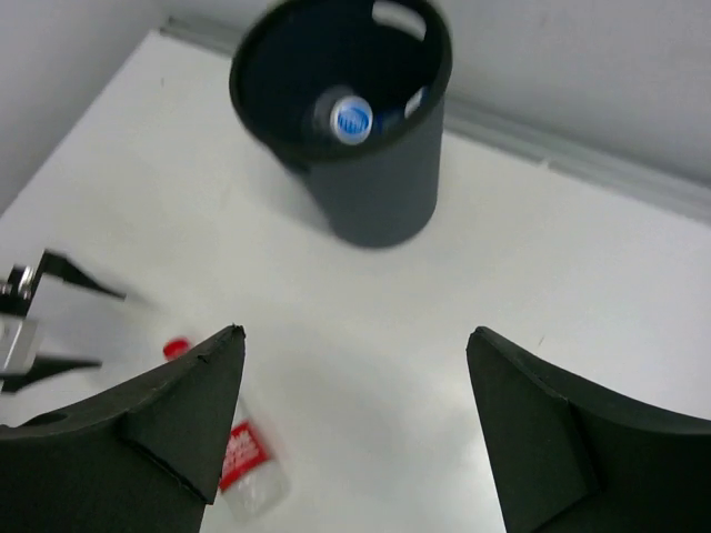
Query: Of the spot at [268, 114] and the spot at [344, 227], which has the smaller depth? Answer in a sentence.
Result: The nearer one is the spot at [268, 114].
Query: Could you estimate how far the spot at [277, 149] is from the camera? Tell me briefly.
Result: Approximately 35.9 cm.
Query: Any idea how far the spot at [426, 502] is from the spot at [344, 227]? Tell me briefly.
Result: Around 31.5 cm, point to point.
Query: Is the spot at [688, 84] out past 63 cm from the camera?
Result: no
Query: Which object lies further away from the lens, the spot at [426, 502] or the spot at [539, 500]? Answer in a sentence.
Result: It would be the spot at [426, 502].
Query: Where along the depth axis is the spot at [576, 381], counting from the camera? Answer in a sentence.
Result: The camera is 9.5 cm from the spot at [576, 381].
